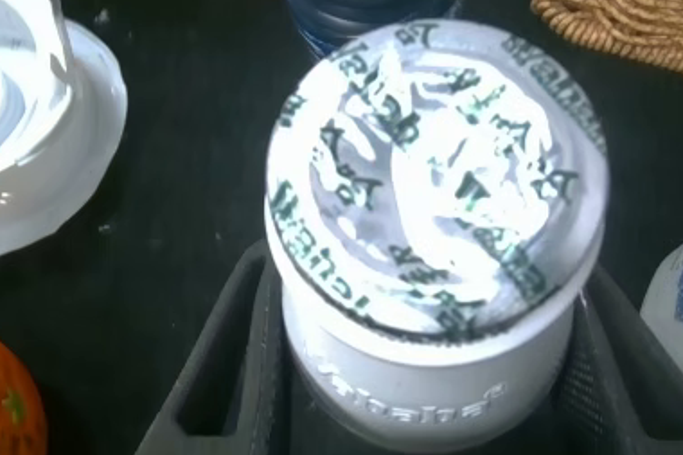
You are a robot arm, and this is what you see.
The foil lid at pixel x=437, y=151 has a width of 0.05 metres.
